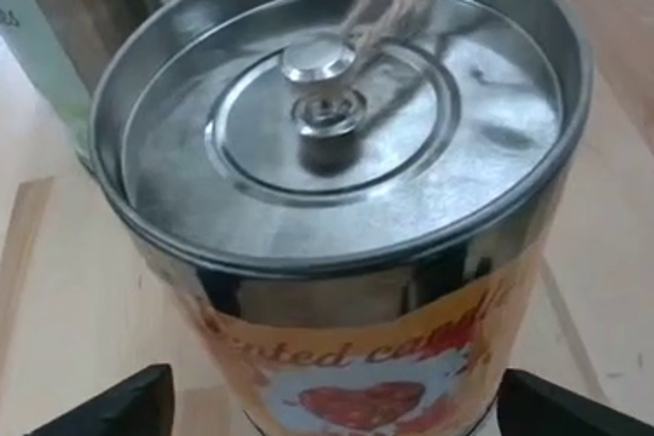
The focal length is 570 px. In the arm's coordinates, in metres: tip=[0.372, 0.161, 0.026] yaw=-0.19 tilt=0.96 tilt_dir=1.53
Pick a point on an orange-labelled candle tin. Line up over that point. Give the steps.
Orange-labelled candle tin: pixel (340, 205)
Spot straight below the gripper: (344, 393)
Gap right in the image: about 0.006 m
Gap up in the image: about 0.002 m
Image right, in the arm's axes = (cos(yaw), sin(yaw)) = (cos(-0.19), sin(-0.19)) = (0.982, -0.189)
Image up, in the arm's axes = (-sin(yaw), cos(yaw)) = (0.189, 0.982)
Move = gap right * image right + gap up * image up = 0.006 * (0.982, -0.189) + 0.002 * (0.189, 0.982) = (0.006, 0.001) m
New position = tip + move = (0.372, 0.161) + (0.006, 0.001) = (0.378, 0.162) m
Distance to move = sqrt(0.006^2 + 0.001^2) = 0.006 m
Already lined up (within 0.02 m)? 0.006 < 0.02, so yes
